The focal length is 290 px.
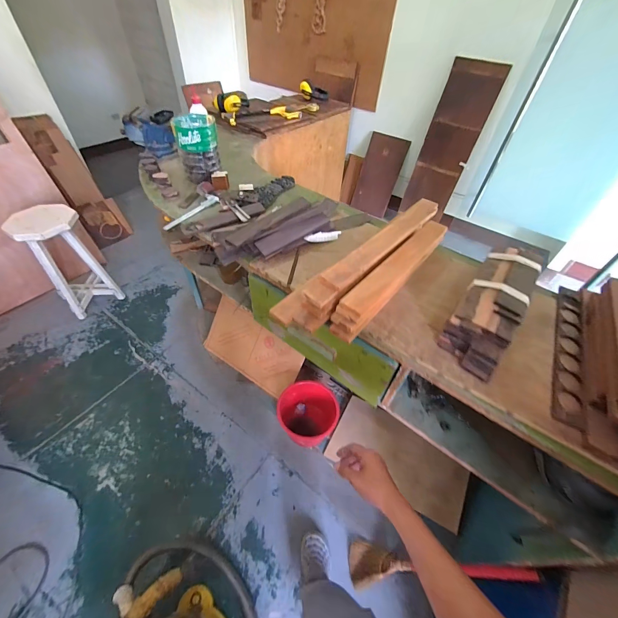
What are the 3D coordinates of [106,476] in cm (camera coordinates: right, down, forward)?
(-92.9, 76.7, 133.1)

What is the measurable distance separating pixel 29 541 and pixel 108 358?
868mm

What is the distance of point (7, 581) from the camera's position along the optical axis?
3.562ft

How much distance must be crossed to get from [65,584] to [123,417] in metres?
0.638

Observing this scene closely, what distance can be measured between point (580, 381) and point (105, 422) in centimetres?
189.5

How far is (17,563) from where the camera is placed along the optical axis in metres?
1.117

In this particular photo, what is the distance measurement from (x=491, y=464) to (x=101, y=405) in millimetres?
1789

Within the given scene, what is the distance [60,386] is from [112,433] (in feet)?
1.564

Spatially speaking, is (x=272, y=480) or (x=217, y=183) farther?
(x=272, y=480)

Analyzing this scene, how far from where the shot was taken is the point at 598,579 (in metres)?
0.625

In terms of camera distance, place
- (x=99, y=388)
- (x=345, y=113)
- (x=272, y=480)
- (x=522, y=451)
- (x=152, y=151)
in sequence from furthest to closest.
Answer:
1. (x=345, y=113)
2. (x=99, y=388)
3. (x=272, y=480)
4. (x=152, y=151)
5. (x=522, y=451)

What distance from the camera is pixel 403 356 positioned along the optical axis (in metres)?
0.621

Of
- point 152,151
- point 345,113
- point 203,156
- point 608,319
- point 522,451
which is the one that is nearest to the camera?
point 608,319

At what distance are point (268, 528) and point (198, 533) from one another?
0.293m

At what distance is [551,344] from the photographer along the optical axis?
0.633m

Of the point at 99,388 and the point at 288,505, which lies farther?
the point at 99,388

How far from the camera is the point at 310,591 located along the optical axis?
813mm

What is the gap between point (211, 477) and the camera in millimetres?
1348

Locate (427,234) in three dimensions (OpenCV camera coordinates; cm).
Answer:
(31.3, -19.7, 76.8)

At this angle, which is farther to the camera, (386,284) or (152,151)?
(152,151)

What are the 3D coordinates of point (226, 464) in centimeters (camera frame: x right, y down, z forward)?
(-39.7, 74.1, 138.5)

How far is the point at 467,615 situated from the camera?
35.3 centimetres

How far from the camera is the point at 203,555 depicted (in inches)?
44.09
